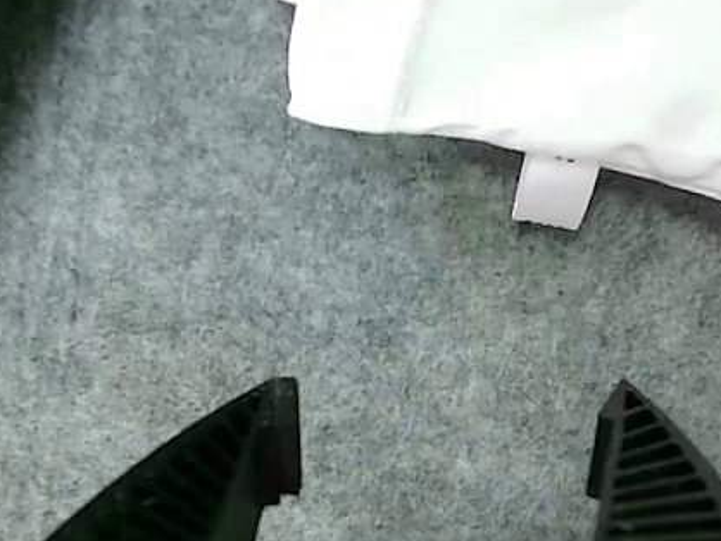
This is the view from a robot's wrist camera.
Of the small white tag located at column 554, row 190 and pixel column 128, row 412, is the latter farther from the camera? Yes.
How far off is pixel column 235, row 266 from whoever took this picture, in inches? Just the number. 7.0
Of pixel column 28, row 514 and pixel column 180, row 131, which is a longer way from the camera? pixel column 28, row 514
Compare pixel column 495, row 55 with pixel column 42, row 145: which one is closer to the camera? pixel column 495, row 55
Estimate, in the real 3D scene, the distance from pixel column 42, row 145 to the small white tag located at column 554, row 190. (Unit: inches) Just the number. 4.3
